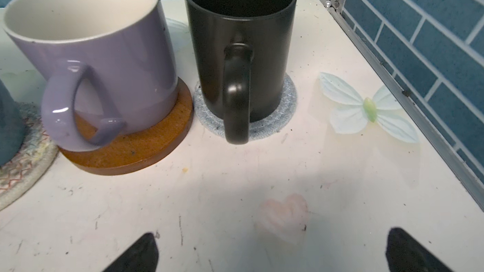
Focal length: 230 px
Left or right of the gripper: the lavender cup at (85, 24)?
Left.
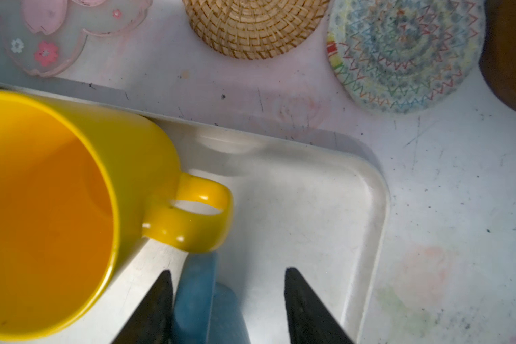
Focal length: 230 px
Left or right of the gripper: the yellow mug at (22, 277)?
Left.
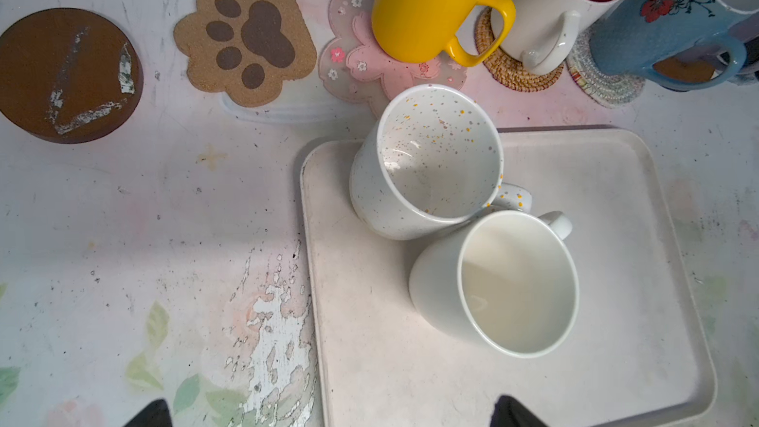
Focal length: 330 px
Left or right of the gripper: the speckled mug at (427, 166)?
Right.
